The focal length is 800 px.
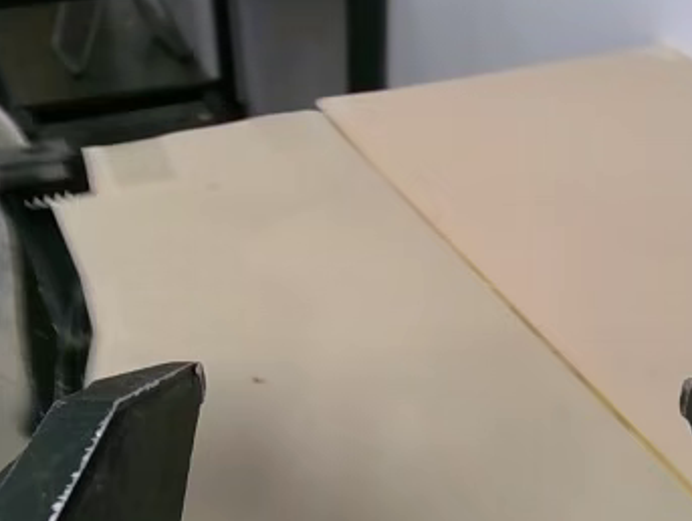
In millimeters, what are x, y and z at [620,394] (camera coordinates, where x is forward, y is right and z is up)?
(398, 140, -68)

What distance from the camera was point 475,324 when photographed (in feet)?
1.483

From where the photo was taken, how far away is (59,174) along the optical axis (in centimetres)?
17.5

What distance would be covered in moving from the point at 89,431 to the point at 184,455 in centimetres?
2.4

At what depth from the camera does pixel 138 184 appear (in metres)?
0.597

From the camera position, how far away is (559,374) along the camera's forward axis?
414 mm

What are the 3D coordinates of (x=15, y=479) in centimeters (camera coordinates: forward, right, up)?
(6.6, -2.7, -1.8)

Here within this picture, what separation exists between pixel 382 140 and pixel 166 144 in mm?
175

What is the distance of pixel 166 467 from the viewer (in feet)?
0.285

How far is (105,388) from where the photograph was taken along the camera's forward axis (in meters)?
0.084

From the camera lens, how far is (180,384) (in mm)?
93

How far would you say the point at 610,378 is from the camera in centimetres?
41.0

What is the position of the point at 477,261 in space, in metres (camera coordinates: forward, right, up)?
(0.507, 0.083, -0.001)

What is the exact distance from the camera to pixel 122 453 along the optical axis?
0.240 feet

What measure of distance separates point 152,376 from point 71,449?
2.2 centimetres
